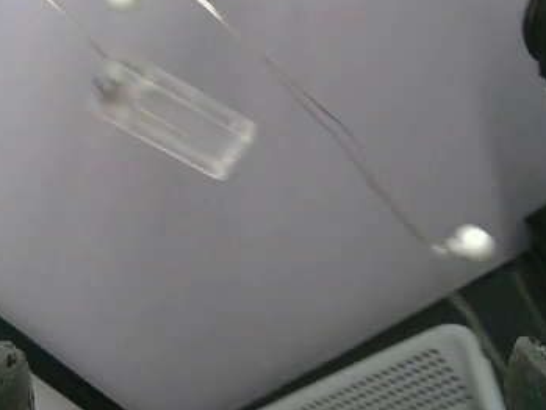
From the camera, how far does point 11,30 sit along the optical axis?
28.41 inches

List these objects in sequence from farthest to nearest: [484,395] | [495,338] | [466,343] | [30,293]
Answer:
[30,293]
[495,338]
[466,343]
[484,395]

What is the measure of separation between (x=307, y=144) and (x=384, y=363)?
0.28 metres

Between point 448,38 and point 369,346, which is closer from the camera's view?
point 448,38

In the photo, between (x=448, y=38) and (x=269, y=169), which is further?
(x=269, y=169)

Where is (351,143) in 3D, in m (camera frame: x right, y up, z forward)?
(0.101, 0.081, 0.796)

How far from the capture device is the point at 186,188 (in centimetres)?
83.5

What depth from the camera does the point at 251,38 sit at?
724mm

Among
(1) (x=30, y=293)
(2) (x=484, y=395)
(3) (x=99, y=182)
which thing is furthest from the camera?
(1) (x=30, y=293)

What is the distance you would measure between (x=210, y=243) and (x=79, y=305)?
0.24 metres

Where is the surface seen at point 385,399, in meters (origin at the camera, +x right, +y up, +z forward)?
(0.131, -0.225, 0.728)

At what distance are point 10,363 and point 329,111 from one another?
707 millimetres

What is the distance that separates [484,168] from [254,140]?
0.31 metres

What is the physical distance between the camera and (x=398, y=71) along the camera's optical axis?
745 mm

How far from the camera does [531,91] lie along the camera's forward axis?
0.76 m

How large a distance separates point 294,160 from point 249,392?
442 mm

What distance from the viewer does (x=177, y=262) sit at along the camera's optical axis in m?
0.90

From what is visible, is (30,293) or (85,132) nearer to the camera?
(85,132)

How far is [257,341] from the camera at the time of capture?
98.4 centimetres

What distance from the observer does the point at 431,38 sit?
0.72 m

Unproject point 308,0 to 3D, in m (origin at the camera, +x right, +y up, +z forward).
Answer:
(0.042, 0.237, 0.700)

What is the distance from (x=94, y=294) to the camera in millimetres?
936

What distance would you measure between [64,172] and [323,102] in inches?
14.10
